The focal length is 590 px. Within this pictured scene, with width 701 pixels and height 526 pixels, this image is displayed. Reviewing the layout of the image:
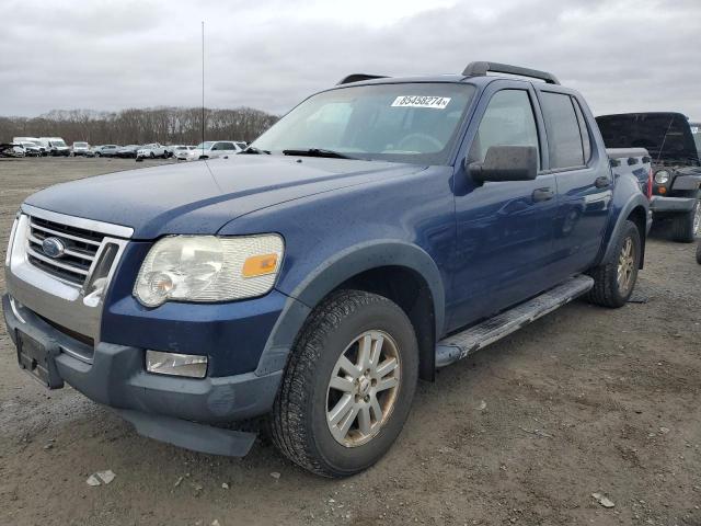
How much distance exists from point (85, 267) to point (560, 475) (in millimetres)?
2211

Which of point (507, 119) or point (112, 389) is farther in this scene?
point (507, 119)

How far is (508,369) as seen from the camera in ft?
12.7

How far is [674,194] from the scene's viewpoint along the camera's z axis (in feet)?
28.6

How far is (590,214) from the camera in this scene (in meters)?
4.29

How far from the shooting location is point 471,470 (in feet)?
8.85

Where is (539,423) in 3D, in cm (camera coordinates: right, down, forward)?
(101, 85, 314)

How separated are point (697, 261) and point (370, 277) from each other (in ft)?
21.0

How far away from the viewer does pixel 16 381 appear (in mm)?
3541

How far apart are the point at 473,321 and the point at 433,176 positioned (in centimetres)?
96

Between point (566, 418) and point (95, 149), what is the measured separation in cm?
6621

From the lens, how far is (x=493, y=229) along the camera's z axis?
3178 millimetres

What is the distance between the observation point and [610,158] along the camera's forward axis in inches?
191

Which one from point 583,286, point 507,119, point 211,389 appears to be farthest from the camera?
point 583,286

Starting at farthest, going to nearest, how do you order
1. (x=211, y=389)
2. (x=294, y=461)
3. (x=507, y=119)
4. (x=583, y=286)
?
(x=583, y=286)
(x=507, y=119)
(x=294, y=461)
(x=211, y=389)

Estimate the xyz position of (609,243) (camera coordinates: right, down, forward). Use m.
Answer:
(2.09, -0.15, 4.76)

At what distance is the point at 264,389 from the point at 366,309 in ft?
1.83

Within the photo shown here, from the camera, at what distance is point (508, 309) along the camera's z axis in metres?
3.75

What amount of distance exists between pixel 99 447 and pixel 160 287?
1.23 metres

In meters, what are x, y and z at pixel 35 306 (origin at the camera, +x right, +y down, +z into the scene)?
(-1.32, 0.18, 2.47)

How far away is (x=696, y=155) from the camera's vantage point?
933 cm

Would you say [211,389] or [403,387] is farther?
[403,387]

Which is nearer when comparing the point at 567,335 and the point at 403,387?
the point at 403,387
